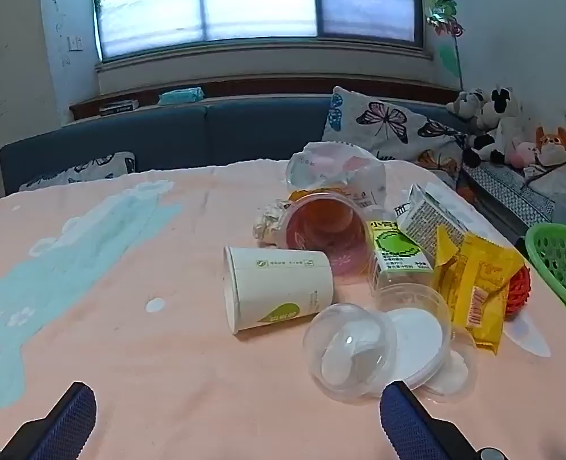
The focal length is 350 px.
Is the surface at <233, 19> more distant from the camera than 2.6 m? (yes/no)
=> No
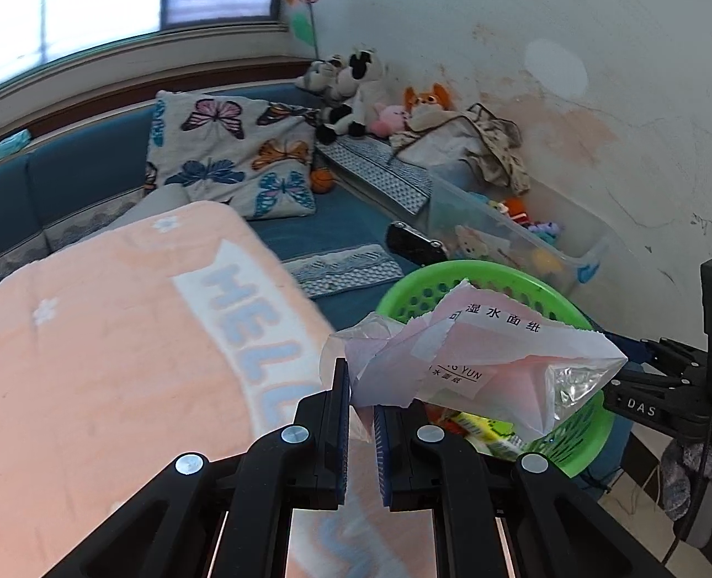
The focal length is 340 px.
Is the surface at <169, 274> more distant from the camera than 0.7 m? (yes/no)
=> No
